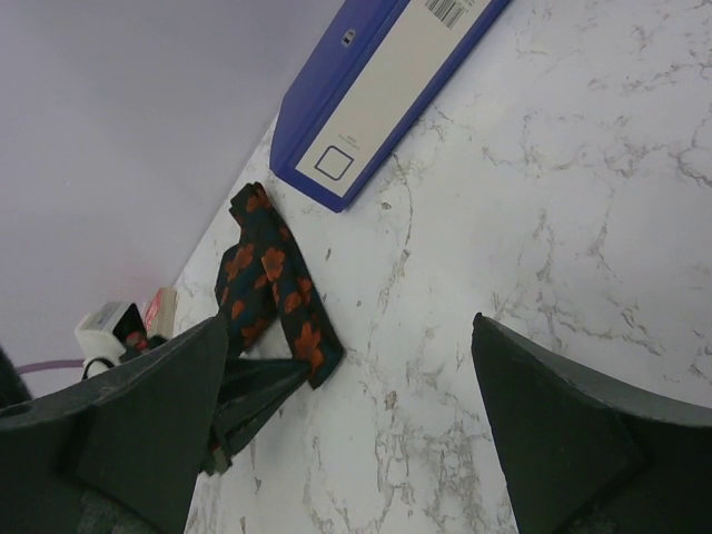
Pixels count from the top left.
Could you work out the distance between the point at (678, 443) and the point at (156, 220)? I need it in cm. Close to 69.9 cm.
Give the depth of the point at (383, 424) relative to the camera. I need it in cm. Looks like 27.4 cm.
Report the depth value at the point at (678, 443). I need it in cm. Around 5.6 cm.
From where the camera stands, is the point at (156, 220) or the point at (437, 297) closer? Pretty sure it's the point at (437, 297).
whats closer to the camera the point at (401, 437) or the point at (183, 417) The point at (183, 417) is the nearer one.
